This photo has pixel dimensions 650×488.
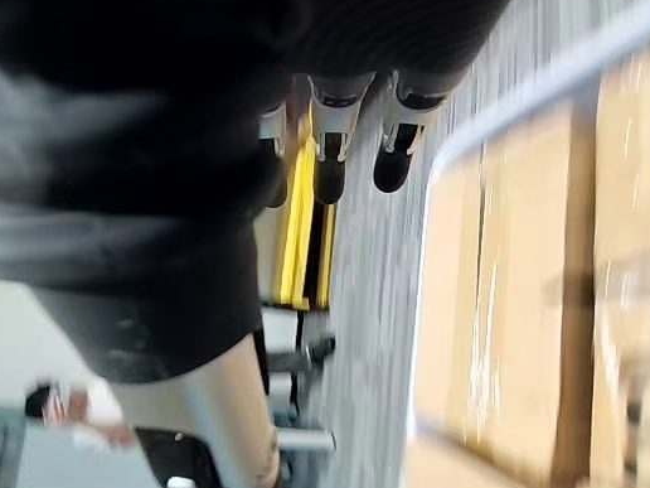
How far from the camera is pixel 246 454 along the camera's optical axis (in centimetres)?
9.5

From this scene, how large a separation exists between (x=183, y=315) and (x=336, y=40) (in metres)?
0.052

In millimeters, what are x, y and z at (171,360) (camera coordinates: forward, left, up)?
(72, 30, -23)

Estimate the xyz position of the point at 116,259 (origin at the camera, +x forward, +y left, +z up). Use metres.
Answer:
(0.056, 0.031, -0.002)

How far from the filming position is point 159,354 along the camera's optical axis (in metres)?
0.071

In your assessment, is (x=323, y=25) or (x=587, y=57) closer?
(x=323, y=25)

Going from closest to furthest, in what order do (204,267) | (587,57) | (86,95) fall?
(86,95)
(204,267)
(587,57)

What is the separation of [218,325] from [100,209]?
0.097ft

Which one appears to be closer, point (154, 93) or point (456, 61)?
point (154, 93)

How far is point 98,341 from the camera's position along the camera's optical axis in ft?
0.219

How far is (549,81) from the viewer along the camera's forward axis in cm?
27.3

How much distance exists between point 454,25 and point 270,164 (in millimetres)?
37

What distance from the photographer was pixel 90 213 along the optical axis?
5.2 cm

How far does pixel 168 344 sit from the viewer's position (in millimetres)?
70

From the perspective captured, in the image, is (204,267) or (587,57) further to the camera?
(587,57)

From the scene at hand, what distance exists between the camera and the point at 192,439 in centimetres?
8.8

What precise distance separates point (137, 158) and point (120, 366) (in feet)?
0.147

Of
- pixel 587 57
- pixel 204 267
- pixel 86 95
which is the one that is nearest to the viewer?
pixel 86 95

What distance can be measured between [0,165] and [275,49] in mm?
37

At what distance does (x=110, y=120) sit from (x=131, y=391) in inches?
2.26

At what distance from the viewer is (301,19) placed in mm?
52

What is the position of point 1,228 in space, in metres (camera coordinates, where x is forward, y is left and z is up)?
(0.053, 0.047, 0.002)

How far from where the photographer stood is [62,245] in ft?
0.176
